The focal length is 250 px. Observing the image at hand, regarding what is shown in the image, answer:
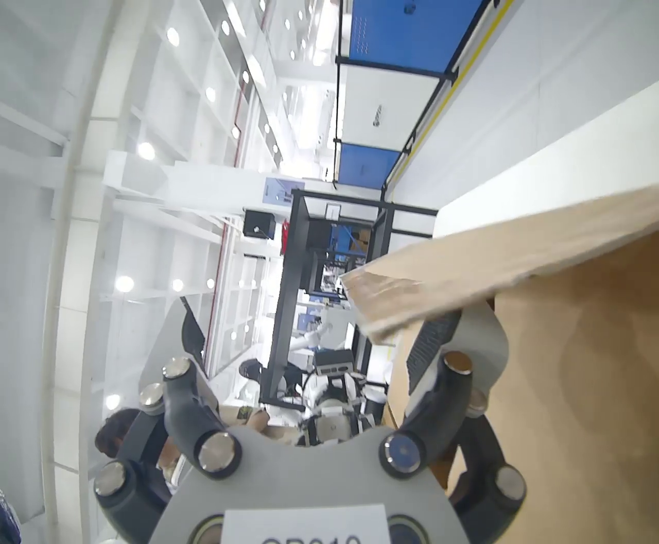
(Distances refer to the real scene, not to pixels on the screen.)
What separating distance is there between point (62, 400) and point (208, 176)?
134.52 inches

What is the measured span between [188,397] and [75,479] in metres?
4.647

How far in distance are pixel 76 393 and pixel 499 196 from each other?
4338 mm

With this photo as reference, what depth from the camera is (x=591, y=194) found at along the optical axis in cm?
25.6

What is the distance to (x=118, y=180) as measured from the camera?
9.349ft

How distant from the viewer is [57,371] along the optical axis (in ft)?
9.294

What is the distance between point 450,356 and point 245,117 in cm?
626.3

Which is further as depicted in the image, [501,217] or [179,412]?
[501,217]

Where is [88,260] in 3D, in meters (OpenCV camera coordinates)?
(-2.753, -0.146, 2.849)

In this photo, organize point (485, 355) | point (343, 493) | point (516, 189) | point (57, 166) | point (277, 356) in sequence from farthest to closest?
point (57, 166) → point (277, 356) → point (516, 189) → point (485, 355) → point (343, 493)

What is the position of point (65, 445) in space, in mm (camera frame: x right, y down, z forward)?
(-3110, 2078, 2784)

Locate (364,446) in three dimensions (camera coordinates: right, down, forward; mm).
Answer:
(11, 44, 62)

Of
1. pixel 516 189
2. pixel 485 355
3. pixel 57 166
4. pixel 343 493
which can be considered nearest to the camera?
pixel 343 493

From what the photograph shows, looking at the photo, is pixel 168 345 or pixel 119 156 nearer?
pixel 168 345

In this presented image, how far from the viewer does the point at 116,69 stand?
2.528 meters

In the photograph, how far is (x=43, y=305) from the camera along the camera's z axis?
2606 mm

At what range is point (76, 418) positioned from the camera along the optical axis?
9.248 feet

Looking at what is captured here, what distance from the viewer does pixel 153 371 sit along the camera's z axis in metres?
0.083

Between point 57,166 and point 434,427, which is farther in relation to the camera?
point 57,166

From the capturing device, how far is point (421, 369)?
0.277 ft

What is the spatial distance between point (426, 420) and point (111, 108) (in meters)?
3.914

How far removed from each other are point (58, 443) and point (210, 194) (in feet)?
12.190

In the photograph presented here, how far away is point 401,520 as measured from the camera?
0.051 m
